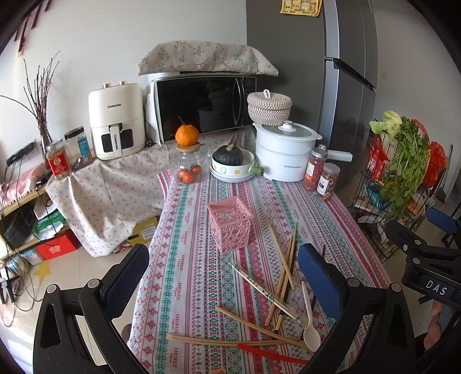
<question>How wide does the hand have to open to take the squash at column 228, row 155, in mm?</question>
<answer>106 mm</answer>
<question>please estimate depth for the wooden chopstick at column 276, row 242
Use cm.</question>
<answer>40.8 cm</answer>
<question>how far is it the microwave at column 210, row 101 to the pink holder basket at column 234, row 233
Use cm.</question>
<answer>55.4 cm</answer>
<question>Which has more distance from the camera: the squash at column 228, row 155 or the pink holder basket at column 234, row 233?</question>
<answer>The squash</answer>
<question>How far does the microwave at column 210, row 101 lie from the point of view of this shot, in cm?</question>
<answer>65.9 cm</answer>
